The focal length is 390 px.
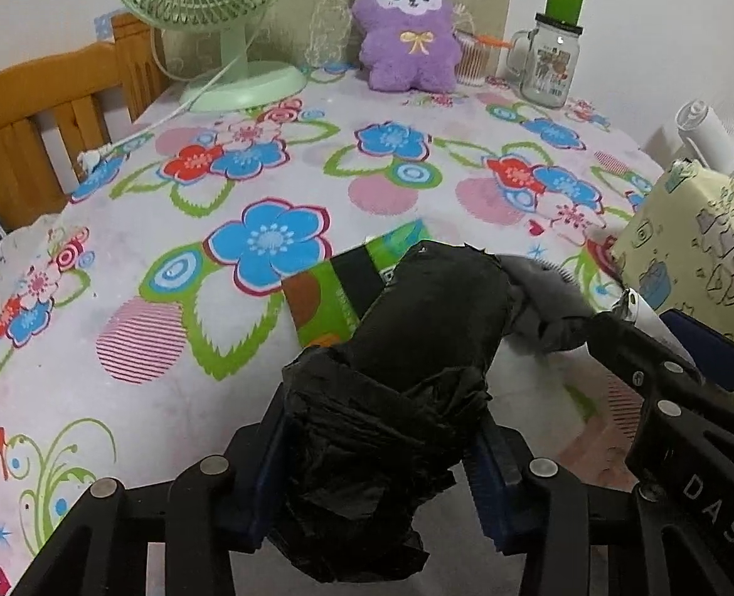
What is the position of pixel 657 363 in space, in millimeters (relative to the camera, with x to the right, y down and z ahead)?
(92, 21, 96)

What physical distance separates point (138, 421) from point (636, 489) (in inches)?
7.86

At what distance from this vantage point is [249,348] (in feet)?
0.638

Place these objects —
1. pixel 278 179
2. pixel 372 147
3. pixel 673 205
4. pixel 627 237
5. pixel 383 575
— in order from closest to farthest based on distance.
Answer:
pixel 383 575 < pixel 673 205 < pixel 627 237 < pixel 278 179 < pixel 372 147

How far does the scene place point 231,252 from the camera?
23.9 cm

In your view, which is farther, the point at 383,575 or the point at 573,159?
the point at 573,159

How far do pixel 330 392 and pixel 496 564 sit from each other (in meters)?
0.114

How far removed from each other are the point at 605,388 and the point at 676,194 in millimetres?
126

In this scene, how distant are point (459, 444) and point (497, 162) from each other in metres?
0.315

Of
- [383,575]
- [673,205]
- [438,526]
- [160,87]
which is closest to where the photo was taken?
[383,575]

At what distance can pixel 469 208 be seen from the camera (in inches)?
11.21

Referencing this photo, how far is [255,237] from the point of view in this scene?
25.1 centimetres

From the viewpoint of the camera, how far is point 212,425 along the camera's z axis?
16.5 centimetres

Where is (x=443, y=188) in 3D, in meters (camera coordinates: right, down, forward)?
(0.062, -0.088, 0.300)

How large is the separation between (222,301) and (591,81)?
0.766m

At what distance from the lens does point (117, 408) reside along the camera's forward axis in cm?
16.4

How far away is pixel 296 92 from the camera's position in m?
0.442

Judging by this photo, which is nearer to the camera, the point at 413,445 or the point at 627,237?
the point at 413,445

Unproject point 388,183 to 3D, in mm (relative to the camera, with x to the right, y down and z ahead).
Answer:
(17, -92, 301)

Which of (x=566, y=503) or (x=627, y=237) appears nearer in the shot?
(x=566, y=503)

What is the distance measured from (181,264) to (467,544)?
22.6 centimetres

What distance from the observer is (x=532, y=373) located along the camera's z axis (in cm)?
19.0

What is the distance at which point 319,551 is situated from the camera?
0.278ft
